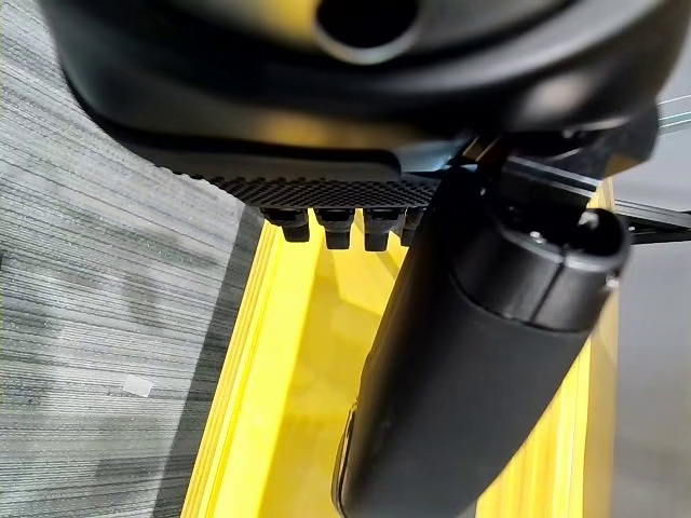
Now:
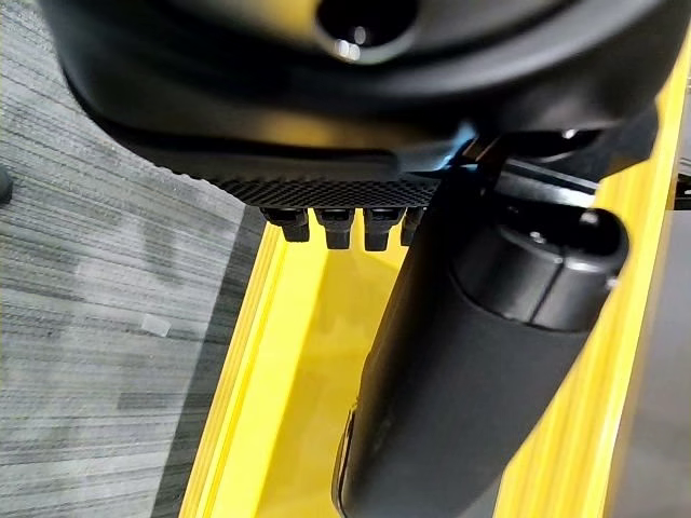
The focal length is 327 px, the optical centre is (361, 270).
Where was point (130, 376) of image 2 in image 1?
[110, 440]
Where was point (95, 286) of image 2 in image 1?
[78, 350]
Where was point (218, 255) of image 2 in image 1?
[202, 311]
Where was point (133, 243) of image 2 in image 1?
[117, 305]
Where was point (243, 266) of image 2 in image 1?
[226, 320]
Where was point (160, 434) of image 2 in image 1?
[140, 502]
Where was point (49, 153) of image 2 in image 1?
[39, 226]
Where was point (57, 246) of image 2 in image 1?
[42, 313]
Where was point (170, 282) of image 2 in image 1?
[153, 341]
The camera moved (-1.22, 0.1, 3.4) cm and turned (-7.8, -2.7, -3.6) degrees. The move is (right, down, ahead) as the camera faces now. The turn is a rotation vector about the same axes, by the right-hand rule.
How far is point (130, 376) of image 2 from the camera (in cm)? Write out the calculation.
Same point in image 1: (110, 440)
Lens distortion: small
Corrected for the turn = (110, 440) rotated by (7.8, 2.7, 3.6) degrees = (138, 369)
Shift in x = 138 − 130 = 8 px, too small to triangulate
Depth ≈ 51.0 cm
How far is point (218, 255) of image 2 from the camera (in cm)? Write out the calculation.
Same point in image 1: (202, 311)
Lens distortion: small
Corrected for the turn = (202, 311) rotated by (7.8, 2.7, 3.6) degrees = (221, 257)
Shift in x = 221 − 218 = 3 px, too small to triangulate
Depth ≈ 57.5 cm
